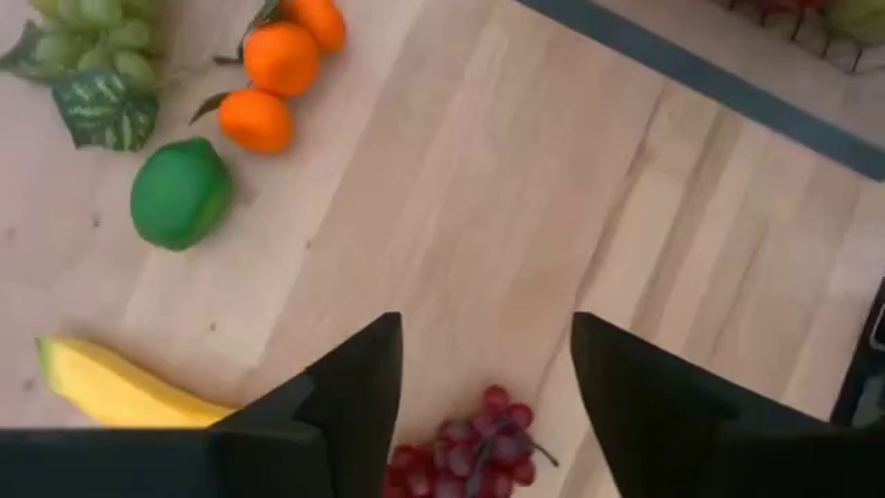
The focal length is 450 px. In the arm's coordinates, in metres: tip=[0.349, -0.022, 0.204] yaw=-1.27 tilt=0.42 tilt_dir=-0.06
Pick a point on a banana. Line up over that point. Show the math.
Banana: at (126, 388)
Where the gripper would land: (417, 292)
Offset right in the image ≈ -0.177 m
Offset up in the image ≈ -0.054 m
Image right, in the arm's axes = (cos(yaw), sin(yaw)) = (cos(-1.27), sin(-1.27)) = (0.296, -0.955)
Image up, in the arm's axes = (-sin(yaw), cos(yaw)) = (0.955, 0.296)
Move = offset right × image right + offset up × image up = -0.177 × (0.296, -0.955) + (-0.054) × (0.955, 0.296) = (-0.104, 0.153) m
New position = tip + move = (0.349, -0.022) + (-0.104, 0.153) = (0.245, 0.131) m
Length of the move = √((-0.104)² + 0.153²) = 0.185 m
Already lined up (within 0.02 m)? 0.185 ≥ 0.02, so no
